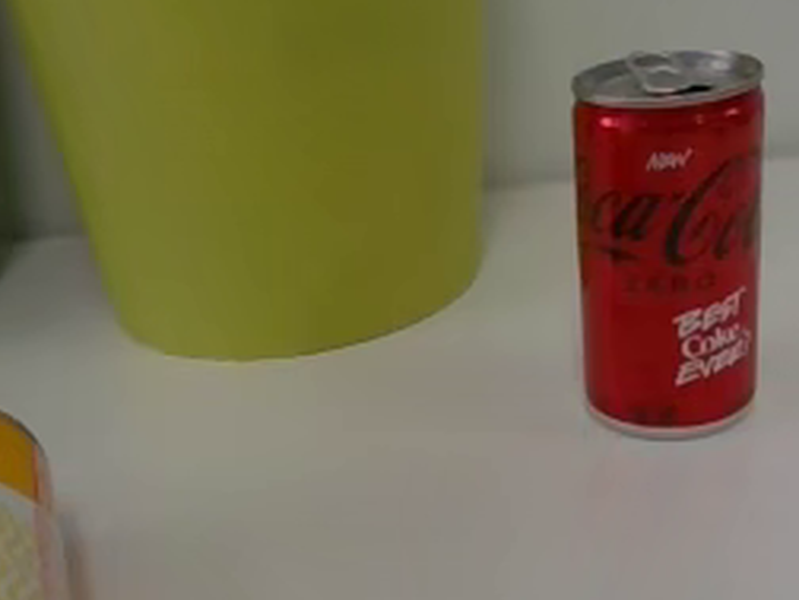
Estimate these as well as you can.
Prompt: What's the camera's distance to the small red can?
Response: 13.2 inches

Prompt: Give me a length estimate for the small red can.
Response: 4.4 inches

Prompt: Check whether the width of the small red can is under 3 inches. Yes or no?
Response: yes

